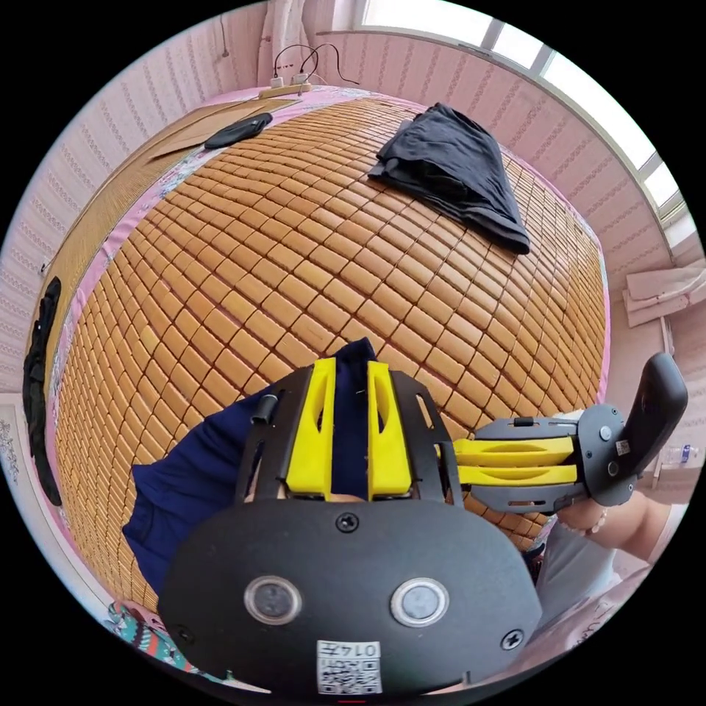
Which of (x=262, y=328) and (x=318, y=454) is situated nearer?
(x=318, y=454)

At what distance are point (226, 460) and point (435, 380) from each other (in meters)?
0.211

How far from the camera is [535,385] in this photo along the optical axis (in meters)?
0.195

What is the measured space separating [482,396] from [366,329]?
0.456ft

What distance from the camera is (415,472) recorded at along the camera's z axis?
0.208 feet

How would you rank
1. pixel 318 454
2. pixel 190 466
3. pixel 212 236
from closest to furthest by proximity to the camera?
pixel 318 454 → pixel 190 466 → pixel 212 236

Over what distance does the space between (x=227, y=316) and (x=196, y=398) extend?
0.089 meters

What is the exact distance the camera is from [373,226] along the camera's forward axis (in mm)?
212

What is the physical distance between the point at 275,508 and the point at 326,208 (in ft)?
0.928

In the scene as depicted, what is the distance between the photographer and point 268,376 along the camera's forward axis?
7.09 inches

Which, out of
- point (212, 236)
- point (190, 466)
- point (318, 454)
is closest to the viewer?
point (318, 454)

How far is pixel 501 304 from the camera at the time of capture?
20.7cm

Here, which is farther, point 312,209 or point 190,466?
point 312,209

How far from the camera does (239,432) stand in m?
0.157

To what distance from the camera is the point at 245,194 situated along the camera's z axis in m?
0.212

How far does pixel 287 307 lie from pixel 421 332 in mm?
134

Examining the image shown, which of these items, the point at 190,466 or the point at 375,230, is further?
the point at 375,230

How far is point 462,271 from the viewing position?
21.1cm

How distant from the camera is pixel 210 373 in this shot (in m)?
0.176

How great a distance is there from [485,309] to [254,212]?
1.009 ft

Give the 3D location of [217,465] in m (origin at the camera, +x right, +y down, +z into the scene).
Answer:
(-0.128, 0.098, 0.153)

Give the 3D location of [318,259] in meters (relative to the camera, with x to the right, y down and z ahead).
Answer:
(-0.039, -0.106, 0.201)

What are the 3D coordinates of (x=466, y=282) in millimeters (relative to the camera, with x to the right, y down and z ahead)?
(129, -90, 208)
